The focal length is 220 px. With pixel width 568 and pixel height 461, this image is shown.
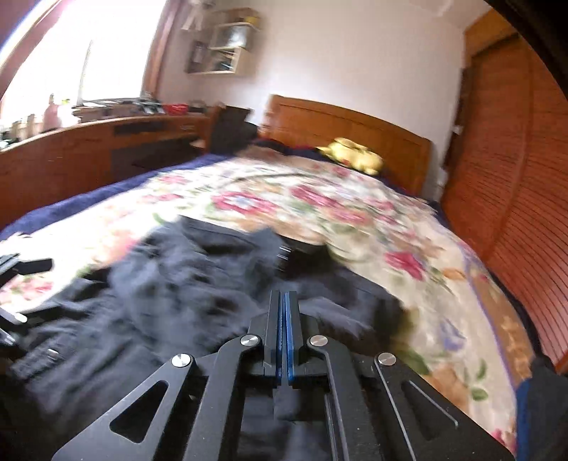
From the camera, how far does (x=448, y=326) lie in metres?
0.332

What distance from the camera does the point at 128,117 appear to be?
35.71 inches

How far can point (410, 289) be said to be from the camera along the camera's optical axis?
0.432 m

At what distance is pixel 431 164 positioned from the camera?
1.519 metres

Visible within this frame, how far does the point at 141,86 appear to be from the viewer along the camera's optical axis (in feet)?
3.974

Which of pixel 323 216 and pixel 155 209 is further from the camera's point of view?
pixel 323 216

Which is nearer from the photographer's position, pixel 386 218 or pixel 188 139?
pixel 386 218

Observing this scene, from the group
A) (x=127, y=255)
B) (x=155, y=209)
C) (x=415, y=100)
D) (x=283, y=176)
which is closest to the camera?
(x=127, y=255)

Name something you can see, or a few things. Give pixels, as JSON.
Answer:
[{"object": "jacket", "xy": [177, 301]}]

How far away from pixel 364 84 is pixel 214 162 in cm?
143.8

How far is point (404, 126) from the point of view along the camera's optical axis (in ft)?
4.813

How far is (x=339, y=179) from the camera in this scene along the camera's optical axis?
1306 millimetres

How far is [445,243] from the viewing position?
656mm

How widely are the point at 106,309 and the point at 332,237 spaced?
0.529 meters

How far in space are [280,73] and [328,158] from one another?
98.3 cm

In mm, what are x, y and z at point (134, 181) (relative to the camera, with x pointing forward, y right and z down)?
(651, -545, -220)

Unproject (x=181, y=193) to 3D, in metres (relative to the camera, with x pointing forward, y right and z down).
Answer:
(0.628, -0.318, -0.149)

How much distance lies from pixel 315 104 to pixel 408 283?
1.657 metres
